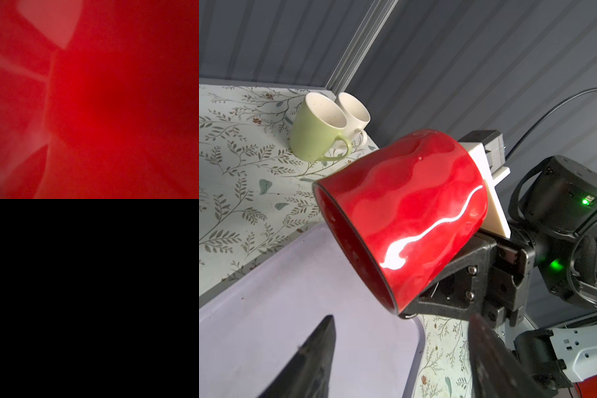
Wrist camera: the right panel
Which way should you move, and how far in each direction, so you point directly at the mug at (x=403, y=213) (cm)? No need to be exact. Answer in JSON. Count left and up as positive.
=> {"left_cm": 0, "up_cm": 3}
By how much should the gripper move forward to bring its tips level with the mug at (x=403, y=213) (cm)? No need to be exact. Answer in JSON.
=> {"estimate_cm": 3}
